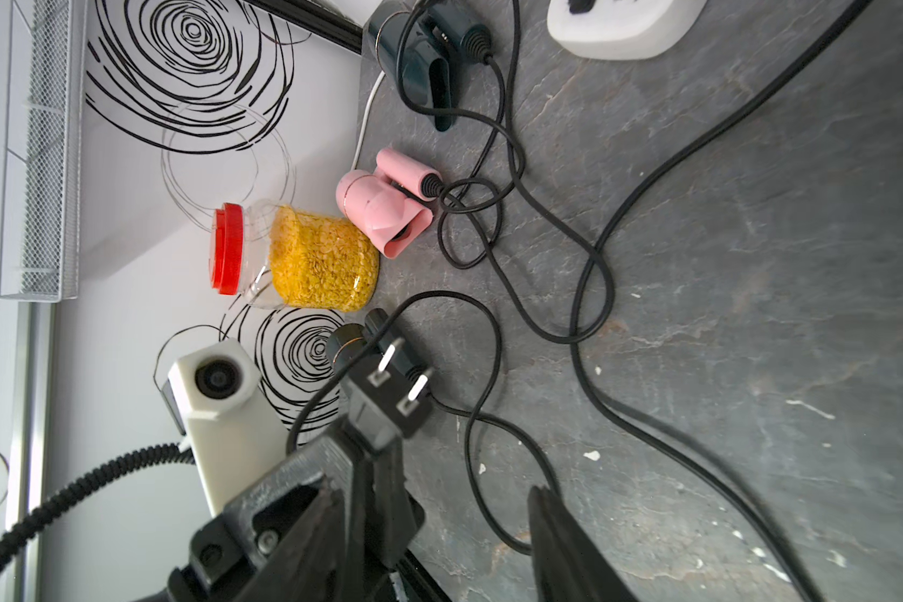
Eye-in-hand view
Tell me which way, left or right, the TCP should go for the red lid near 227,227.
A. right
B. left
B
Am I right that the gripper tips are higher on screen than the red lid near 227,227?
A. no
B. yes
A
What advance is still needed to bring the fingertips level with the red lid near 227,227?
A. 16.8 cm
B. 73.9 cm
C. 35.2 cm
C
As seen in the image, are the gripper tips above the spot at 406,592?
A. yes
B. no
A
